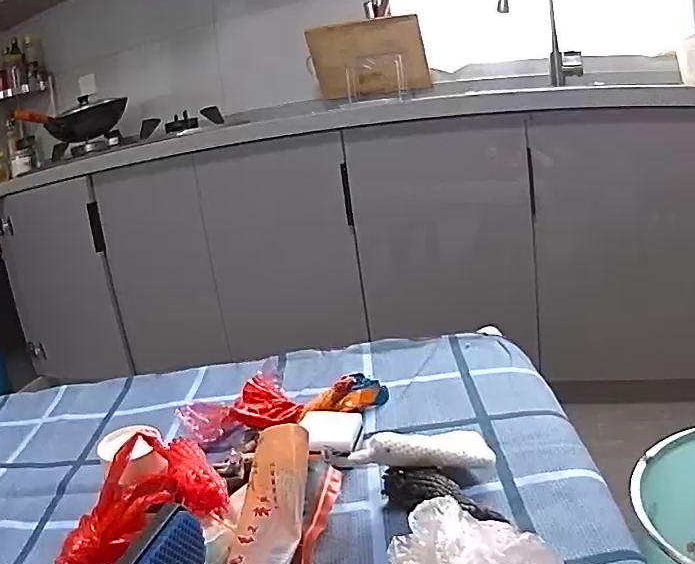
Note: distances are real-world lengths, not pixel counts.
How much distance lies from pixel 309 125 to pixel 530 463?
113.6cm

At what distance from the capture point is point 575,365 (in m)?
1.418

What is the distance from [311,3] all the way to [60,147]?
99.9cm

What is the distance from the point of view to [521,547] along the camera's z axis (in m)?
0.289

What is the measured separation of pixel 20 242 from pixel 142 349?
1.954 ft

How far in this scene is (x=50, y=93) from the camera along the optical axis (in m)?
2.379

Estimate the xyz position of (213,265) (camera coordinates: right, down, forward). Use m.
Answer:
(-0.369, -0.048, 1.673)

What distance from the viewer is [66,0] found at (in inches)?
88.45

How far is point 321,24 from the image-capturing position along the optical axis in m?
1.935

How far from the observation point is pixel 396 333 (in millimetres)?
1554

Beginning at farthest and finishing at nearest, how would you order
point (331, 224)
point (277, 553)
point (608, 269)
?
point (331, 224)
point (608, 269)
point (277, 553)

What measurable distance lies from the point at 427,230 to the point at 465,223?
3.63 inches

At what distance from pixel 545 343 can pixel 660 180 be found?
1.568 ft

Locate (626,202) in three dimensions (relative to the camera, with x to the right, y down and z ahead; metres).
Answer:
(0.607, -0.184, 1.258)

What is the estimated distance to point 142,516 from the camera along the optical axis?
404 millimetres

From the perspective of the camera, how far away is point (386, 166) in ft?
4.677

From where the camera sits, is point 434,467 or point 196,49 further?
point 196,49

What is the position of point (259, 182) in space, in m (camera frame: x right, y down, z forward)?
(-0.226, -0.252, 1.550)

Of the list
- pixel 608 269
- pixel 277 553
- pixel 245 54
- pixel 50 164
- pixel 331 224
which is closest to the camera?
pixel 277 553

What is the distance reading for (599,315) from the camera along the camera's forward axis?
53.50 inches

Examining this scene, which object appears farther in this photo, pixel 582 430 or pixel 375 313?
pixel 375 313

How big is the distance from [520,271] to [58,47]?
7.058ft

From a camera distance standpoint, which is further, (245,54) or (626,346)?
(245,54)
